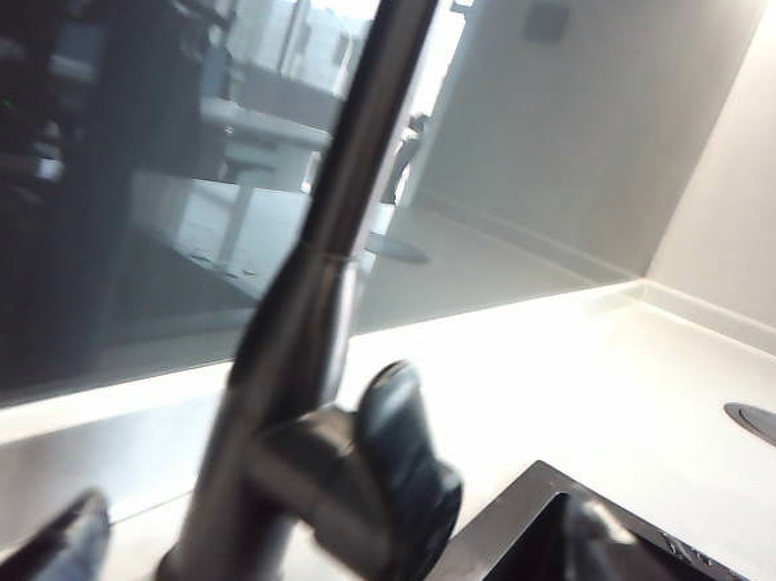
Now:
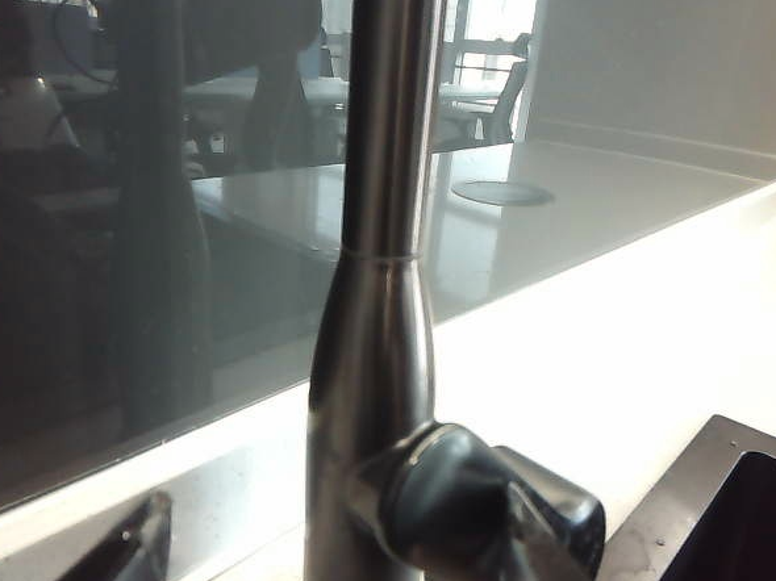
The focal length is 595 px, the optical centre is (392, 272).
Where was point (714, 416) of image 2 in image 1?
[538, 461]
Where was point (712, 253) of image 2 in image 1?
[548, 333]
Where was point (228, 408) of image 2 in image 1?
[116, 379]
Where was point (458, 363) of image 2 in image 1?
hidden
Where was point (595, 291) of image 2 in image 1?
[454, 343]
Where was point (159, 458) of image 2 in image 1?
[46, 410]
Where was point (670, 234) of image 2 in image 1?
[519, 309]
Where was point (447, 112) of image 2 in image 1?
hidden
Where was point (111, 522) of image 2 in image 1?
out of view
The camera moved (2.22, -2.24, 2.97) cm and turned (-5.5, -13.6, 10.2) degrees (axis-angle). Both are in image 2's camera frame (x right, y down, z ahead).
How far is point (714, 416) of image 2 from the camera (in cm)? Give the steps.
Same point in image 1: (538, 461)
Lens distortion: small
Corrected for the turn = (538, 461) rotated by (5.5, 13.6, -10.2) degrees = (724, 371)
Disparity in y = 371 - 416 = -45 px
Pixels from centre = 371 - 272 = 99 px
Depth = (focal length * move down - pixels from centre * move ahead) / disparity = (595 * (-2.24) - 99 * 2.97) / (-45) = (-1332.8 - 294.03) / (-45) = -1626.83 / (-45) = 36.2 cm
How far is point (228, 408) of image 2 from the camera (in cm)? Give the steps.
Same point in image 1: (116, 379)
Lens distortion: small
Corrected for the turn = (116, 379) rotated by (5.5, 13.6, -10.2) degrees = (291, 346)
Disparity in x = 291 - 228 = 63 px
Pixels from centre = 291 - 392 = -101 px
Depth = (focal length * move right - pixels from centre * move ahead) / disparity = (595 * 2.22 - (-101) * 2.97) / 63 = (1320.9 - (-299.97)) / 63 = 1620.87 / 63 = 25.7 cm
